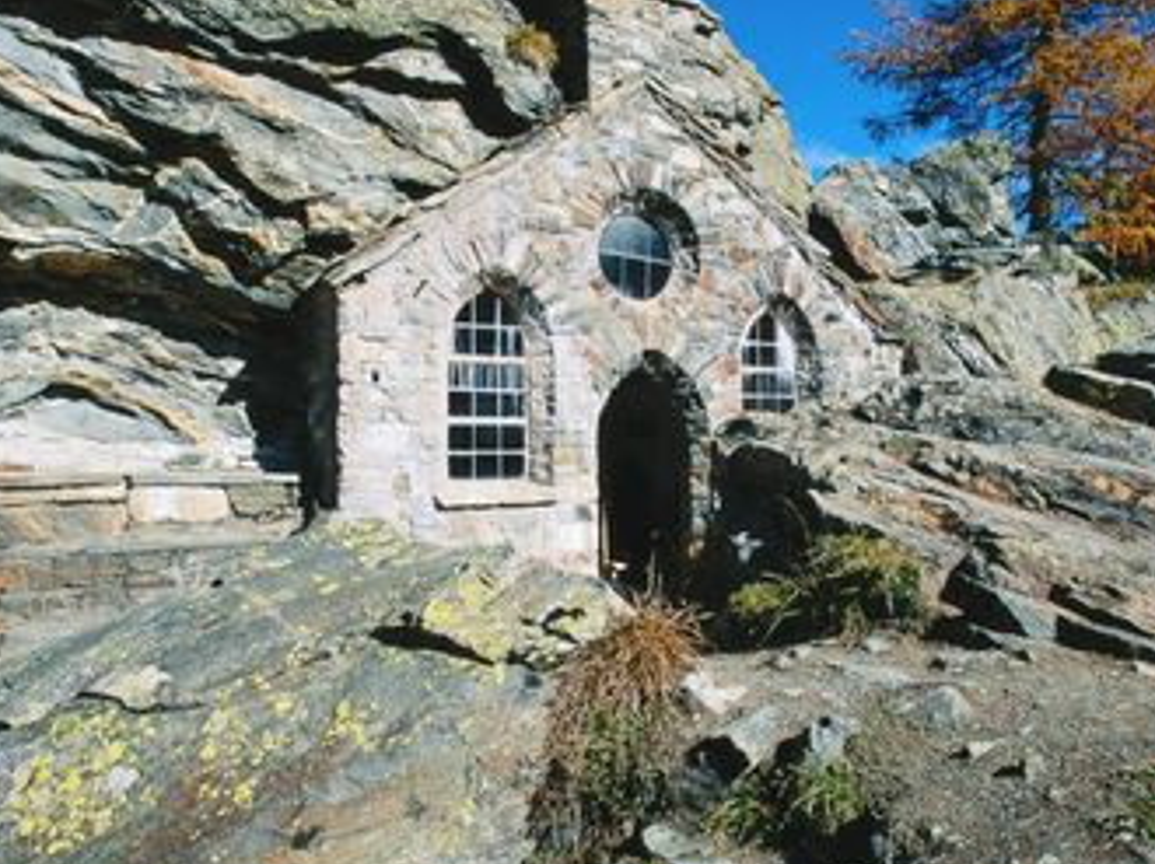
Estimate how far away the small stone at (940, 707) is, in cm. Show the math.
Edges: (915, 709), (972, 709)
Physical size ≈ 32.1 cm
Size in pixels = 972 - 915 = 57 px
Focal length ≈ 860 px
Depth = focal length × physical size / size in pixels = 860 × 32.1 / 57 = 484.3 cm
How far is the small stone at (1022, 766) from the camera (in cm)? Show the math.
Edges: (997, 777), (1041, 755)
Physical size ≈ 23.8 cm
Size in pixels = √((1041 - 997)² + (777 - 755)²) = 49 px
Depth = focal length × physical size / size in pixels = 860 × 23.8 / 49 = 417.7 cm
